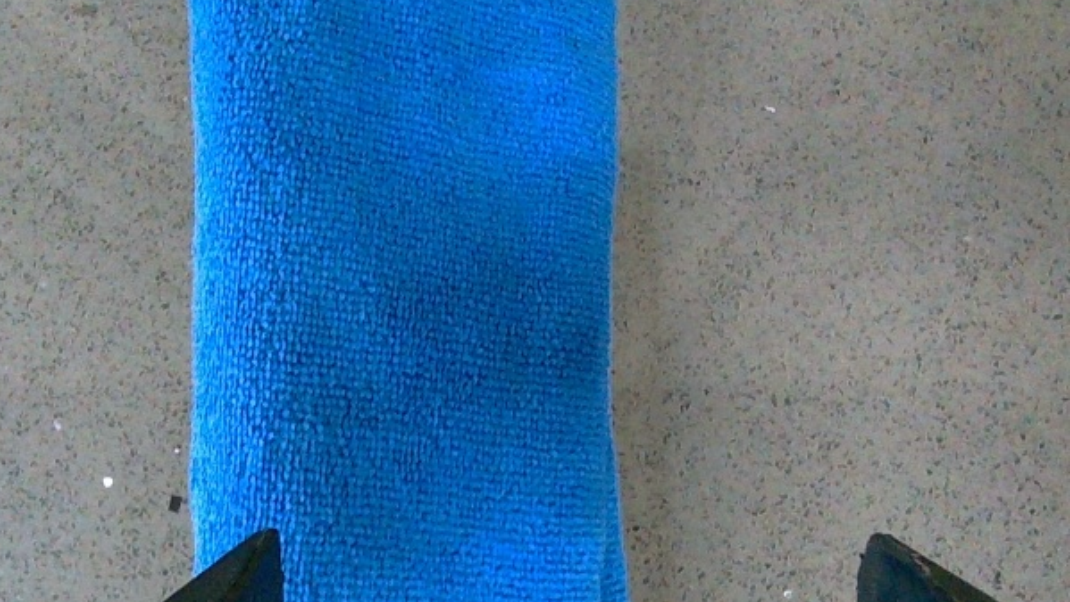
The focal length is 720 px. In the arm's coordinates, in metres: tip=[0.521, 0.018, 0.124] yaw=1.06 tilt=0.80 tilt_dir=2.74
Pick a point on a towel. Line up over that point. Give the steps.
Towel: pixel (404, 142)
Where the gripper would land: (562, 578)
Gap right in the picture: about -0.035 m
Gap up in the picture: about 0.095 m
Picture right, in the arm's axes = (cos(yaw), sin(yaw)) = (cos(1.06), sin(1.06)) = (0.489, 0.872)
Picture up, in the arm's axes = (-sin(yaw), cos(yaw)) = (-0.872, 0.489)
Move = gap right * picture right + gap up * picture up = -0.035 * (0.489, 0.872) + 0.095 * (-0.872, 0.489) = (-0.100, 0.016) m
New position = tip + move = (0.521, 0.018) + (-0.100, 0.016) = (0.421, 0.034) m
Length of the move = sqrt((-0.100)^2 + 0.016^2) = 0.101 m
Lined up before moving (within 0.02 m)? 0.101 >= 0.02, so no
